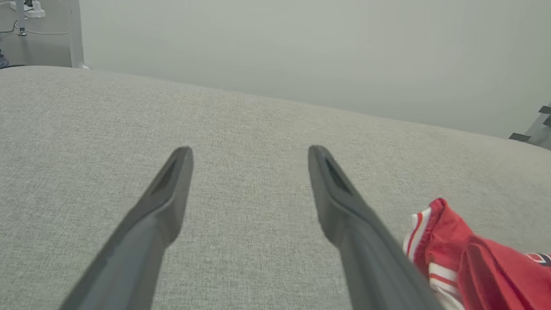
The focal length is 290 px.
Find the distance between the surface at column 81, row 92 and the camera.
I'd estimate 0.337 metres.
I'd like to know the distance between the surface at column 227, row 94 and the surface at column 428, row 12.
That's roughly 0.482 metres.
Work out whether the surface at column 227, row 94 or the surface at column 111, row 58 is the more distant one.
Probably the surface at column 111, row 58.
